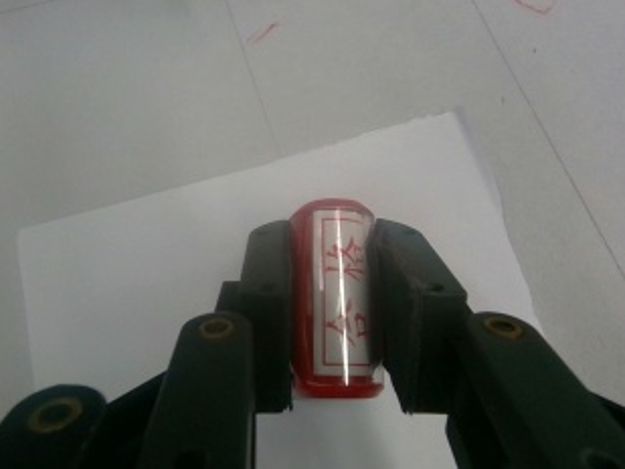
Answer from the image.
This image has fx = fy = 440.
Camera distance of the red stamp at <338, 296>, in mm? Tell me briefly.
The red stamp at <338, 296> sits about 90 millimeters away.
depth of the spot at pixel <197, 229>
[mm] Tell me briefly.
Roughly 139 millimeters.
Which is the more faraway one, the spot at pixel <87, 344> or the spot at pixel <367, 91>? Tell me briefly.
The spot at pixel <367, 91> lies farther out.
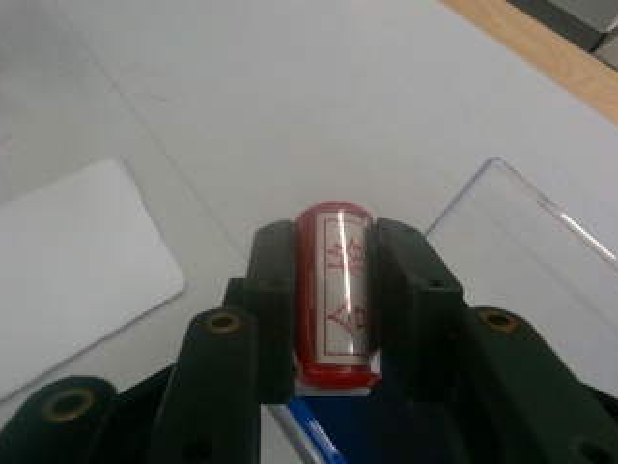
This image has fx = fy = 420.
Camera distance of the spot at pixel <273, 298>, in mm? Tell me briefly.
The spot at pixel <273, 298> sits about 73 millimeters away.
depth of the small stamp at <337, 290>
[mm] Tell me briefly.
Roughly 88 millimeters.
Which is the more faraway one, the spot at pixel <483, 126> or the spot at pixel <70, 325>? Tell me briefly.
The spot at pixel <483, 126> lies farther out.
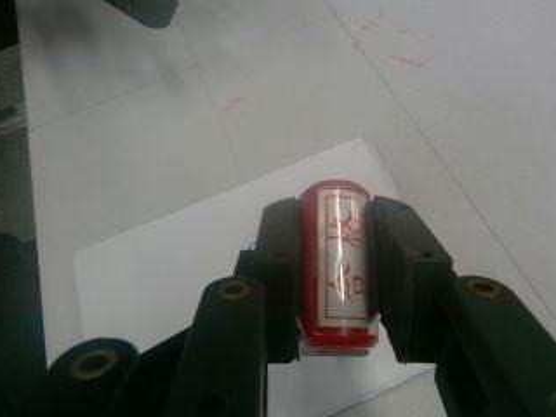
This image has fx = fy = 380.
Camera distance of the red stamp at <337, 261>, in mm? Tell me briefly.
The red stamp at <337, 261> sits about 89 millimeters away.
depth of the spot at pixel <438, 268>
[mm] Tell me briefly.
Roughly 71 millimeters.
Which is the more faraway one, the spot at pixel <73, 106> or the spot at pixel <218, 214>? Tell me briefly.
The spot at pixel <73, 106> lies farther out.
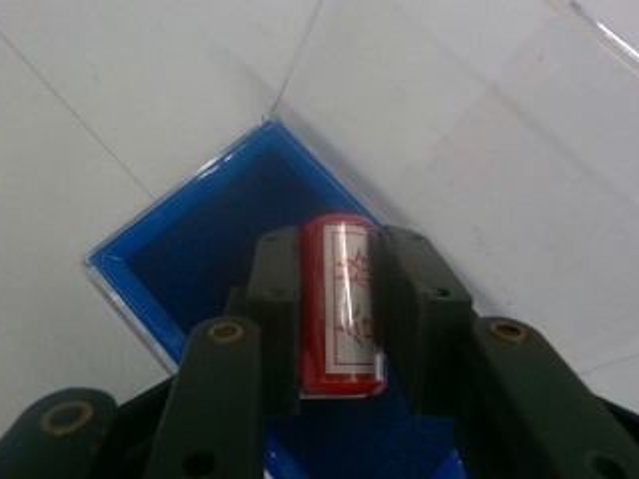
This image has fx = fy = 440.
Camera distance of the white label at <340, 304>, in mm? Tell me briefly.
The white label at <340, 304> sits about 86 millimeters away.
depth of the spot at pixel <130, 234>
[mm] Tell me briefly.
Roughly 142 millimeters.
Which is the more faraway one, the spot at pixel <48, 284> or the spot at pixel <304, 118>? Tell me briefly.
The spot at pixel <304, 118> lies farther out.
